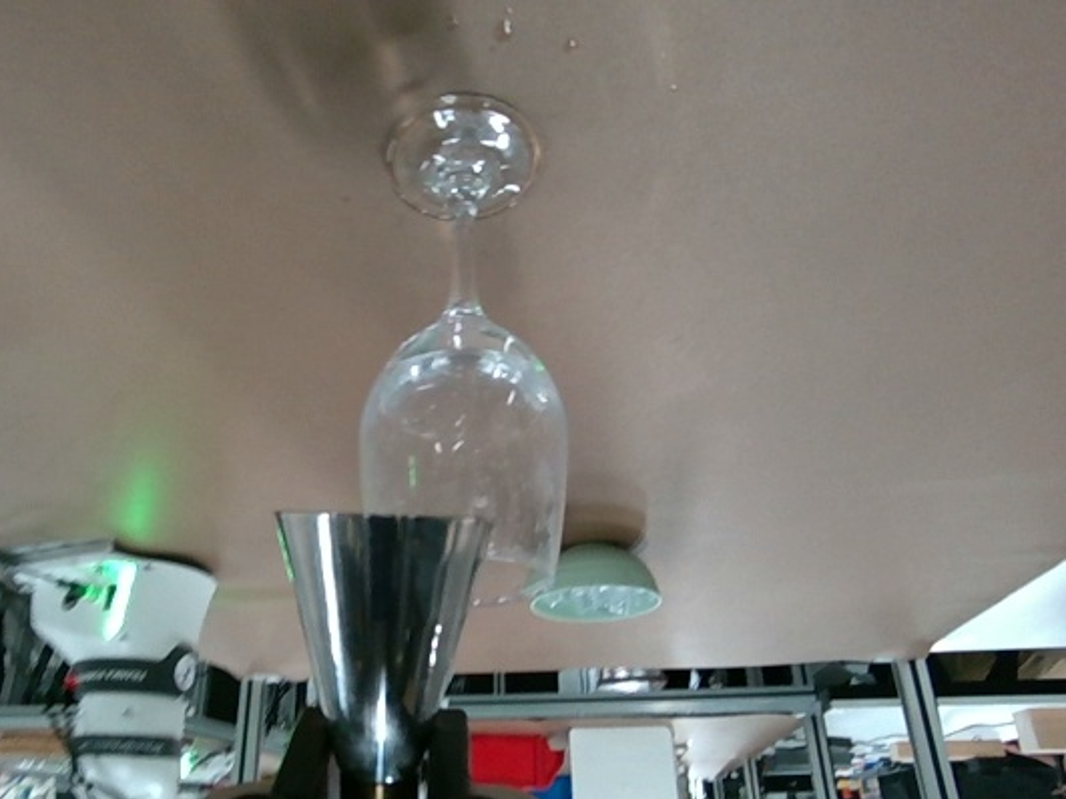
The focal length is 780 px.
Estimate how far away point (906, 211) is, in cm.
37.2
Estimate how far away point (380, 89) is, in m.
0.314
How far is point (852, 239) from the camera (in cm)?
38.9
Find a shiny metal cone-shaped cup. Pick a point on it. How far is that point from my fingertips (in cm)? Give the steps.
Where the fingertips would meet: at (381, 784), depth ~ 16.4 cm
Shiny metal cone-shaped cup: at (380, 581), depth ~ 13.3 cm
Ahead = object depth - fingertip depth = 13.3 - 16.4 = -3.1 cm
Right of the fingertips ~ 0.2 cm
Down from the fingertips ~ -4.7 cm
Distance = sqrt(ahead**2 + right**2 + down**2) = sqrt((-3.1)**2 + 0.2**2 + (-4.7)**2) = 5.6 cm
